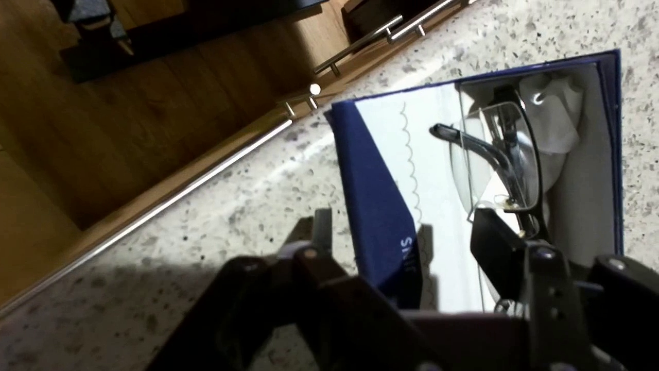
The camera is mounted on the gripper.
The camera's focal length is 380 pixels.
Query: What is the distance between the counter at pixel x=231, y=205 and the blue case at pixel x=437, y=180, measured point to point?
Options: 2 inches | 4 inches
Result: 4 inches
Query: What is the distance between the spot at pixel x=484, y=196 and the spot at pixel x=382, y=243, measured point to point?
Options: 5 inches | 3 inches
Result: 3 inches
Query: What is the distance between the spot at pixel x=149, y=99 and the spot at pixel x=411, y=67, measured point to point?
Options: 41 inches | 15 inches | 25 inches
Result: 41 inches
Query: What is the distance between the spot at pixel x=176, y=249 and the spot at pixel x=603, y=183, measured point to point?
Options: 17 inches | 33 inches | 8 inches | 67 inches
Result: 8 inches
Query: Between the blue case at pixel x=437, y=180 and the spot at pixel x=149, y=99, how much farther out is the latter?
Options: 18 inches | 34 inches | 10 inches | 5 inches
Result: 34 inches
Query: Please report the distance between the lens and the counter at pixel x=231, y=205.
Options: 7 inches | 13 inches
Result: 7 inches
